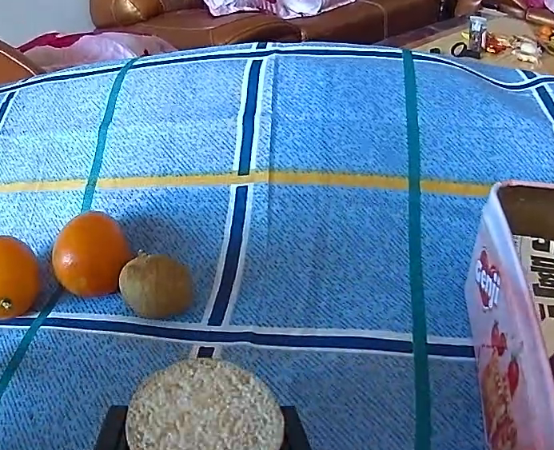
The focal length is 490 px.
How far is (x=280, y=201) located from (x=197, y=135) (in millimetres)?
55

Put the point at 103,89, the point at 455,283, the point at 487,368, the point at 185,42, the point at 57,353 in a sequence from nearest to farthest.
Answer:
the point at 487,368
the point at 57,353
the point at 455,283
the point at 103,89
the point at 185,42

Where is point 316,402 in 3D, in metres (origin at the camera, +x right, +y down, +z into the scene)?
(0.014, 0.057, 0.153)

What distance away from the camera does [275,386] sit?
159mm

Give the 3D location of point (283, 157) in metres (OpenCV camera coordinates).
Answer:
(0.003, -0.031, 0.227)

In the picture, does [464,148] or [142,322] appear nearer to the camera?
[142,322]

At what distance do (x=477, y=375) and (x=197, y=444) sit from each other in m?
0.114

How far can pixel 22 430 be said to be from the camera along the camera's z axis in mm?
146

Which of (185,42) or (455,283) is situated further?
(185,42)

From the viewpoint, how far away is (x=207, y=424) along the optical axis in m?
0.093

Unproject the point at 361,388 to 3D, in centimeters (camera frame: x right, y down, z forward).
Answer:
(2.9, 5.3, 15.6)

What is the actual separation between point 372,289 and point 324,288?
1.9 centimetres

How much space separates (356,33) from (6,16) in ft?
5.267

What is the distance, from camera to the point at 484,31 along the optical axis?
1.456 metres

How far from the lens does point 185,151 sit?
236 millimetres

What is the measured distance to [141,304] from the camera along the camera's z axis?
181mm

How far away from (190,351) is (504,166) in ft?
0.533

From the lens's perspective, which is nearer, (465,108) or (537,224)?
(537,224)

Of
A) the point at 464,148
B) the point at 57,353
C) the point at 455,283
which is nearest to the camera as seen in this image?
the point at 57,353

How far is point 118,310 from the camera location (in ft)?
0.633

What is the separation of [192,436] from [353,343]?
9.4 cm

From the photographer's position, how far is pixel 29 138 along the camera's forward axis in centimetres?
25.0

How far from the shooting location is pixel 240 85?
0.246 m
